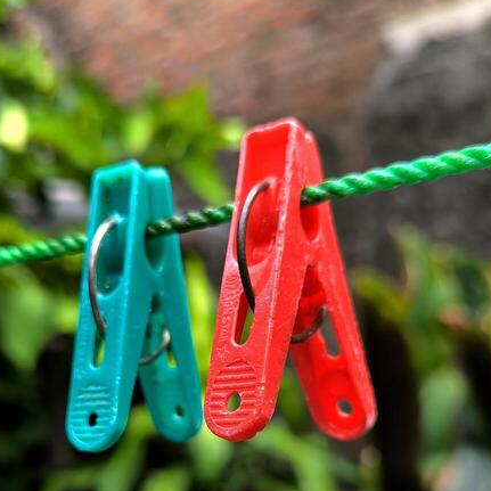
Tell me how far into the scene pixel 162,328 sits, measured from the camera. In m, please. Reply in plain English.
0.266 m or so.

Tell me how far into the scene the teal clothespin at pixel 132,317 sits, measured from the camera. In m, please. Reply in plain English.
0.245 m or so.

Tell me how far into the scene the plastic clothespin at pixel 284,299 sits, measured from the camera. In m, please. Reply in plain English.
0.228 m or so.

